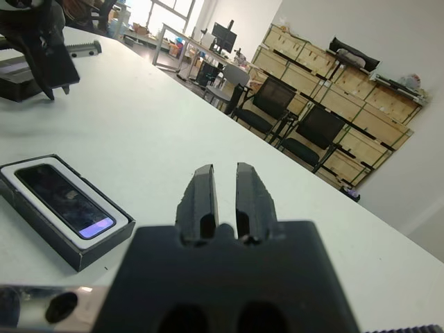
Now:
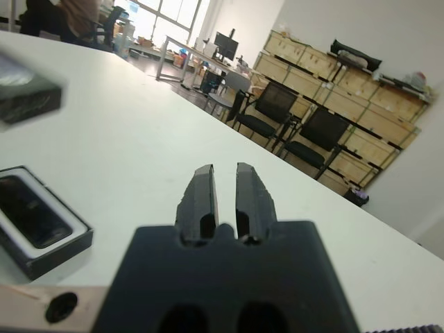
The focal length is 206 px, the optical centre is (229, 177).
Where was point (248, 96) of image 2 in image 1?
[247, 90]
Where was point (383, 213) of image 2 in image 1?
[373, 211]
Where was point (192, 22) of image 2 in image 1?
[189, 11]
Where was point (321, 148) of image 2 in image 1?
[316, 146]
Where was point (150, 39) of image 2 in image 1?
[145, 27]
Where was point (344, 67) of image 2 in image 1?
[342, 66]
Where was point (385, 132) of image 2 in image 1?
[379, 132]
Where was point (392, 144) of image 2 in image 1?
[384, 145]
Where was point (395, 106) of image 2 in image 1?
[390, 107]
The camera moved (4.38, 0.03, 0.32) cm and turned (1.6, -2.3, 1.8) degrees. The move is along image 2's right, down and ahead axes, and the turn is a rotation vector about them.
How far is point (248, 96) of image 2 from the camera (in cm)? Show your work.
In image 1: (247, 90)
Lens distortion: small
With the camera's turn undone = (247, 90) rotated by (-1.6, 2.3, -1.8) degrees = (252, 96)
Shift in x = 252 - 248 = 4 px, too small to triangulate
Depth ≈ 238.1 cm
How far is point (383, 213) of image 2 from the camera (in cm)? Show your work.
In image 1: (373, 211)
Lens distortion: small
With the camera's turn undone = (373, 211) rotated by (-1.6, 2.3, -1.8) degrees = (388, 213)
Shift in x = 388 - 383 = 5 px, too small to triangulate
Depth ≈ 228.0 cm
